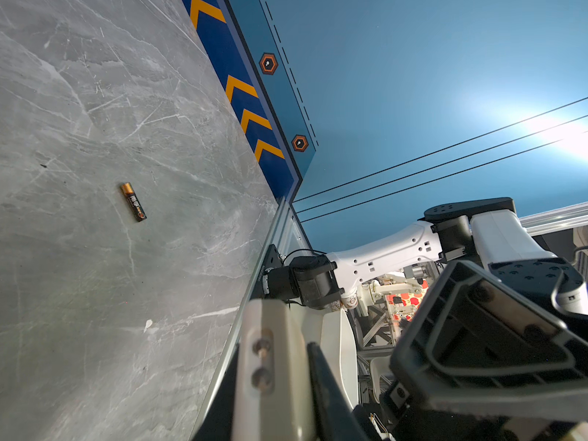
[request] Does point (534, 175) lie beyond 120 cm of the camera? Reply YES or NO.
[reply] NO.
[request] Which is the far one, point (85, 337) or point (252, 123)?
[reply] point (252, 123)
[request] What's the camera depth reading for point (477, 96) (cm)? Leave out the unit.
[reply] 57.9
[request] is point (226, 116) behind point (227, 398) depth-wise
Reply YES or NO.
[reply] YES.
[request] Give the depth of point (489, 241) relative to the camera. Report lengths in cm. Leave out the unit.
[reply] 33.5
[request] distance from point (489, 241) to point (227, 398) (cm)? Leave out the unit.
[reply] 37.8
